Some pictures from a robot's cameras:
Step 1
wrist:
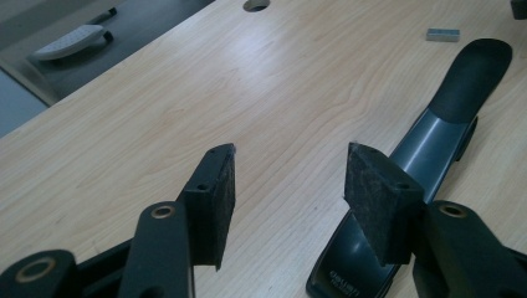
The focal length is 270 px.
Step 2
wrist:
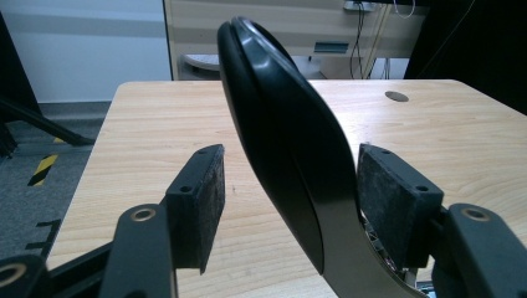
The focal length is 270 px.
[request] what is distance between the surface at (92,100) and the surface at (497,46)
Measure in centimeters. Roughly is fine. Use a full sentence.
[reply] Measured in 3D, the distance from the surface at (92,100) to the surface at (497,46) is 197 cm.
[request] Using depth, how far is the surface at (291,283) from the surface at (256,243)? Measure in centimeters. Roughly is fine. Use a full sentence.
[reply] The distance from the surface at (291,283) to the surface at (256,243) is 5 cm.
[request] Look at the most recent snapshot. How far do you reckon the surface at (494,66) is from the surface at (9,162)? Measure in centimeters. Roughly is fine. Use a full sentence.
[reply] A straight line from the surface at (494,66) to the surface at (9,162) would be 219 cm long.
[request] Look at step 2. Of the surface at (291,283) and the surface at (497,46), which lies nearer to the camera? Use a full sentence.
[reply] Between the surface at (291,283) and the surface at (497,46), the one more in the foreground is the surface at (291,283).
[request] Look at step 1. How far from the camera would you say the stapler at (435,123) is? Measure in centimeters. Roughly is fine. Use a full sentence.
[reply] The stapler at (435,123) sits 18 cm from the camera.
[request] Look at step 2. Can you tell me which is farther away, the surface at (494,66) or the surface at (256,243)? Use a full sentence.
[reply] Looking at the surface at (494,66) and the surface at (256,243), the one further back is the surface at (494,66).
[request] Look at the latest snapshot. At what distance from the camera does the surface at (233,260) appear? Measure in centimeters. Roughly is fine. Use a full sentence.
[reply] The surface at (233,260) has a depth from the camera of 24 cm.
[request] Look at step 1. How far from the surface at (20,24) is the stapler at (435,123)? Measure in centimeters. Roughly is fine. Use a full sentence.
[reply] The stapler at (435,123) and the surface at (20,24) are 148 cm apart.
